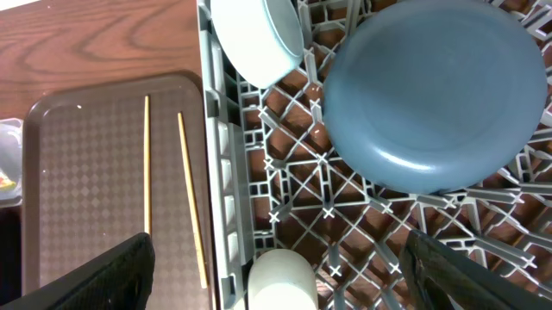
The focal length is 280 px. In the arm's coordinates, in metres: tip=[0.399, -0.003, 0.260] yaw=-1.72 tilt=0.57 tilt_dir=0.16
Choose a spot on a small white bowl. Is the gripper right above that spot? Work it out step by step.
Small white bowl: pixel (257, 27)
Going straight down, the gripper lands at: (313, 205)
Error right in the picture ≈ -0.043 m
Error up in the picture ≈ 0.165 m
Picture right, in the arm's axes = (cos(yaw), sin(yaw)) = (cos(-1.72), sin(-1.72)) = (-0.149, -0.989)
Picture up, in the arm's axes = (-sin(yaw), cos(yaw)) = (0.989, -0.149)
Move = error right * picture right + error up * picture up = -0.043 * (-0.149, -0.989) + 0.165 * (0.989, -0.149) = (0.170, 0.018) m
Goal = tip + move = (0.399, -0.003) + (0.170, 0.018) = (0.569, 0.015) m
Length of the move = sqrt(0.170^2 + 0.018^2) = 0.171 m
Lined up (within 0.02 m)? 0.171 >= 0.02, so no
